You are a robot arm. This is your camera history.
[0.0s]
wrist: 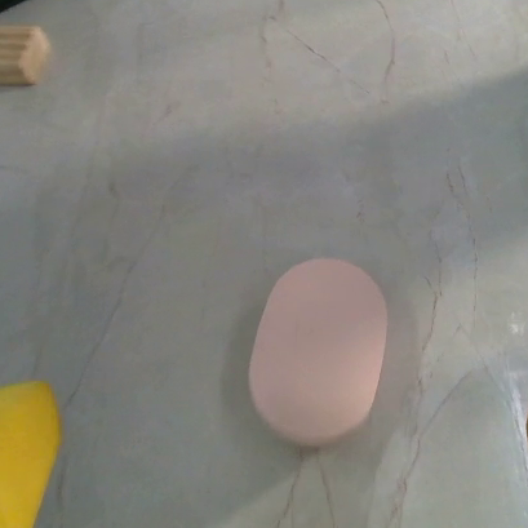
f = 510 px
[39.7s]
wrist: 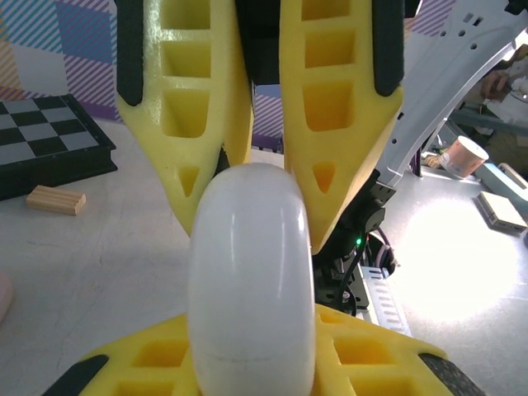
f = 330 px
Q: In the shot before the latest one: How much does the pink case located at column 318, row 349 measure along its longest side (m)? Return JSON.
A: {"result_m": 0.059}
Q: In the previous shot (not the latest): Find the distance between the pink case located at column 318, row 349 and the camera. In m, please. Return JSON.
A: {"result_m": 0.160}
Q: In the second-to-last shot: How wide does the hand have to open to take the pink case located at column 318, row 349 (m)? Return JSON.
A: {"result_m": 0.040}
